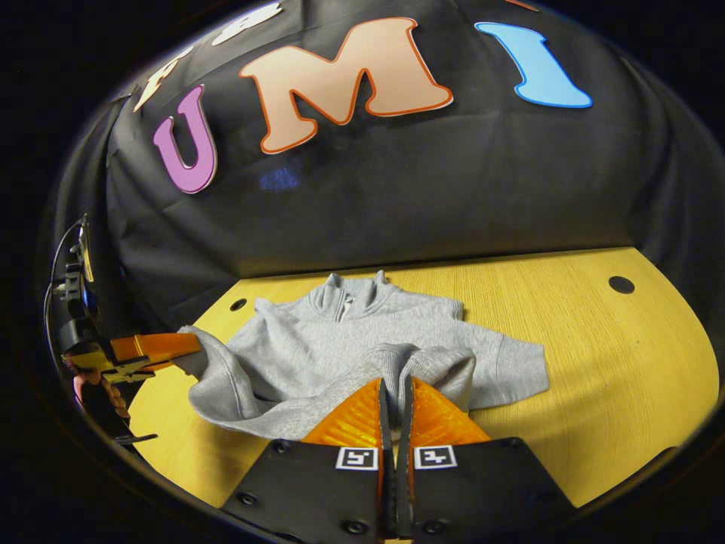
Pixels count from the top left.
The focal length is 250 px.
Report the point-to-point distance between the black cloth wall seen at column 406, row 196 and the wooden table seen at column 595, row 363.

40.9 cm

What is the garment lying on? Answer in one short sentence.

The garment is lying on a wooden table.

Which is more close to camera, the wooden table seen at column 595, row 363 or the black cloth wall seen at column 406, row 196?

The wooden table

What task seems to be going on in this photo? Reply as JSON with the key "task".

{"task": "folding a sweatshirt with two grippers"}

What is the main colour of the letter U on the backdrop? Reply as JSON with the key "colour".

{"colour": "purple"}

